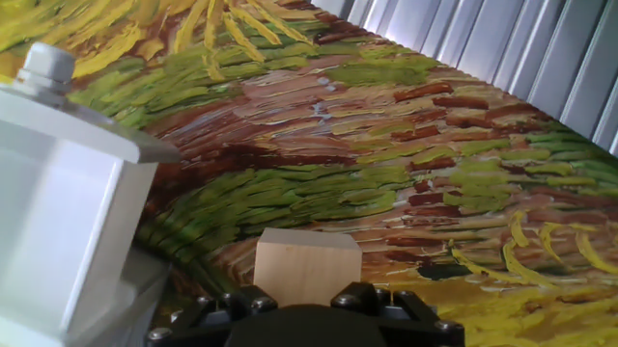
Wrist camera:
[INFO] pixel (488, 324) depth value (centimeters): 44.9
[INFO] Euclidean pixel (185, 246)–pixel (488, 324) (centimeters): 31.7
[INFO] distance from pixel (519, 186) to pixel (585, 29) (centimeters): 17.1
[INFO] pixel (344, 26) depth (centimeters): 43.5
[INFO] range to pixel (177, 300) (centimeters): 44.2
[INFO] distance from camera to pixel (585, 29) (centimeters): 44.0
[INFO] true distance pixel (153, 238) to pixel (177, 300) (centimeters): 6.8
